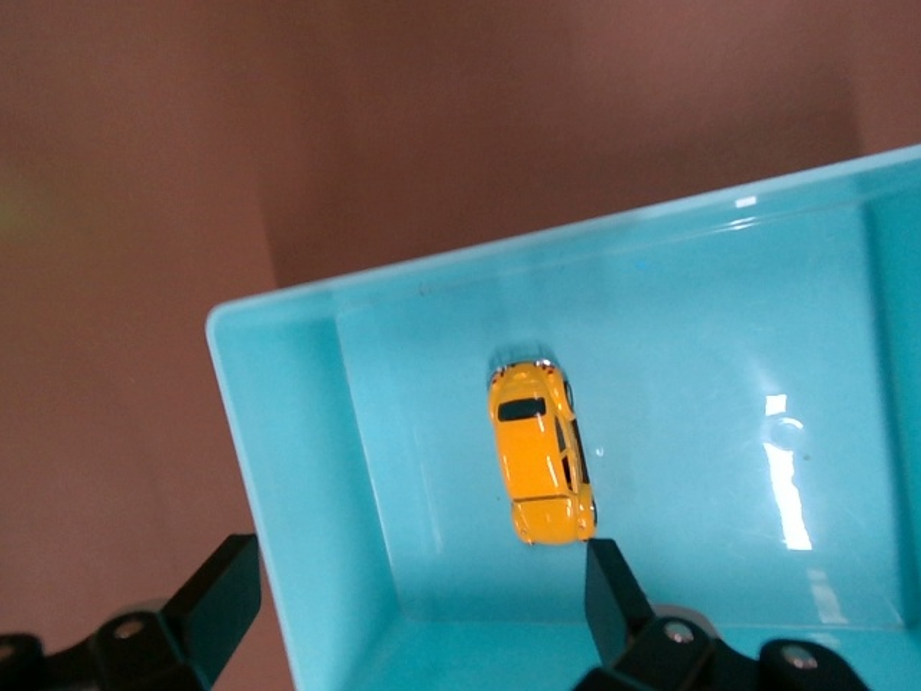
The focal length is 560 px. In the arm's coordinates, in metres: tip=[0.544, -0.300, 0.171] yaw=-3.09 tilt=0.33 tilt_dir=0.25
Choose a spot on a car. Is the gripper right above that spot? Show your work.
Car: at (543, 452)
Going straight down, the gripper lands at: (525, 413)
Error right in the image ≈ 0.010 m
Error up in the image ≈ -0.021 m
Image right, in the arm's axes = (cos(yaw), sin(yaw)) = (cos(-3.09), sin(-3.09)) = (-0.999, -0.052)
Image up, in the arm's axes = (-sin(yaw), cos(yaw)) = (0.052, -0.999)
Move = error right · image right + error up · image up = 0.010 · (-0.999, -0.052) + (-0.021) · (0.052, -0.999) = (-0.011, 0.020) m
Target = tip + move = (0.544, -0.300) + (-0.011, 0.020) = (0.533, -0.280) m
Distance to move = √((-0.011)² + 0.020²) = 0.023 m
Lined up (within 0.02 m)? 0.023 ≥ 0.02, so no
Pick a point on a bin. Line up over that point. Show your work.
Bin: at (274, 461)
Going straight down, the gripper lands at: (525, 413)
Error right in the image ≈ -0.123 m
Error up in the image ≈ -0.021 m
Image right, in the arm's axes = (cos(yaw), sin(yaw)) = (cos(-3.09), sin(-3.09)) = (-0.999, -0.052)
Image up, in the arm's axes = (-sin(yaw), cos(yaw)) = (0.052, -0.999)
Move = error right · image right + error up · image up = -0.123 · (-0.999, -0.052) + (-0.021) · (0.052, -0.999) = (0.122, 0.027) m
Target = tip + move = (0.544, -0.300) + (0.122, 0.027) = (0.666, -0.273) m
Distance to move = √(0.122² + 0.027²) = 0.125 m
Lined up before moving (within 0.02 m)? 0.125 ≥ 0.02, so no
